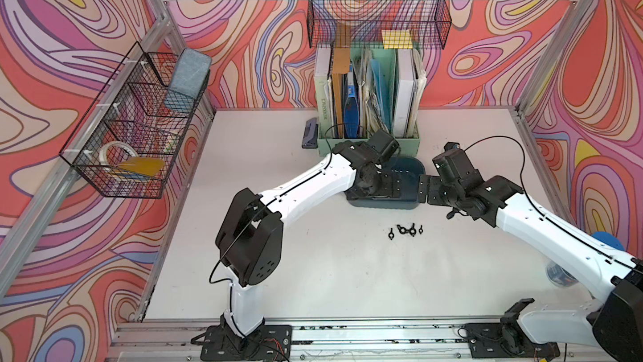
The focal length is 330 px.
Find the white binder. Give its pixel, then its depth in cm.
(405, 78), 93.8 cm
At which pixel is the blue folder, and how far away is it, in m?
(351, 109), 0.978 m
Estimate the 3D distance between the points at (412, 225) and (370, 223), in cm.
12.2
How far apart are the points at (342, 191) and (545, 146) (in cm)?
86.7
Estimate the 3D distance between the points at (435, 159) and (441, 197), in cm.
12.3
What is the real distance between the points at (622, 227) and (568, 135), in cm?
30.8
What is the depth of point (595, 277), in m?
0.437
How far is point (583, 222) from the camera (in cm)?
95.4
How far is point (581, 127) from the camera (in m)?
0.947
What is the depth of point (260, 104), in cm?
125.0
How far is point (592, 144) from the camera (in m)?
0.907
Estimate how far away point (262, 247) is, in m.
0.468
